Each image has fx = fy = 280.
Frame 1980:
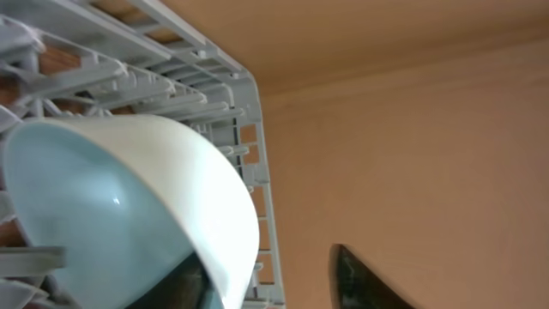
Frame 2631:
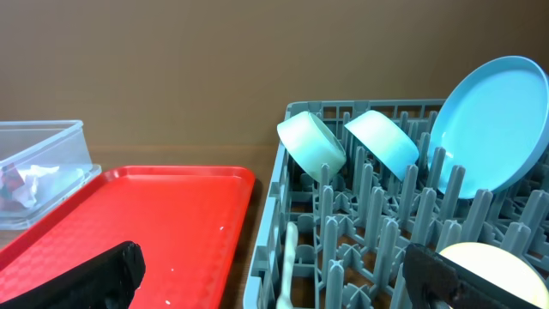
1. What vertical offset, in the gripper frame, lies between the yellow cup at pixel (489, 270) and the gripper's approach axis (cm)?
5.9 down
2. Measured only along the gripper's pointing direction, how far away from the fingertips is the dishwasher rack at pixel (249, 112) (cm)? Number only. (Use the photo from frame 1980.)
34.7
